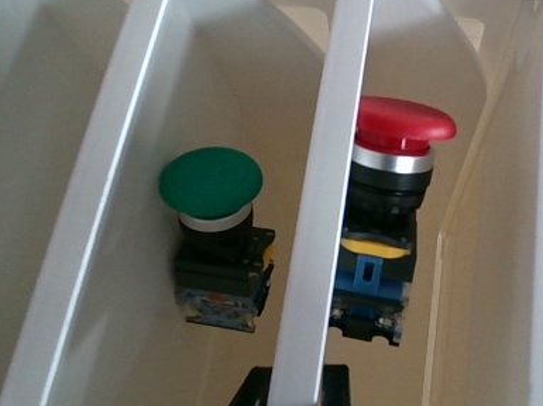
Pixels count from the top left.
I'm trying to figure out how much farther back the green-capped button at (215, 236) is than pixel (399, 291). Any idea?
Just about 1.5 inches.

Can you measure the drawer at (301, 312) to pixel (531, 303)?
Straight line: 2.4 inches.

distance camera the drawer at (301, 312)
The camera is 5.6 inches from the drawer at (301, 312).

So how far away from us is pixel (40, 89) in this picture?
Estimated at 8.9 inches.

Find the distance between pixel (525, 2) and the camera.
I'd say 7.1 inches.

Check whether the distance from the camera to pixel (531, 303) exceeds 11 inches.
No

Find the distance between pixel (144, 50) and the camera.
The camera is 6.9 inches from pixel (144, 50).

